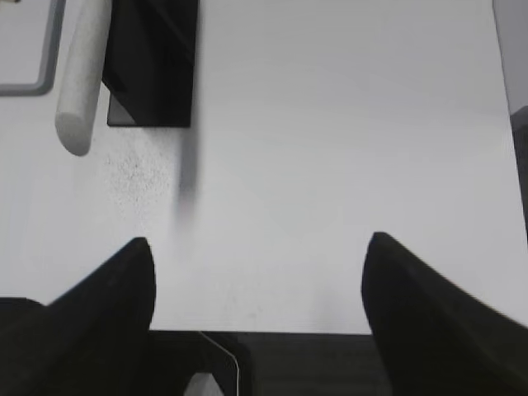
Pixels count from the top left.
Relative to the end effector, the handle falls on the left.
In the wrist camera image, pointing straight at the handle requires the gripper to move up.
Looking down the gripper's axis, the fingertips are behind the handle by 15.4 cm.
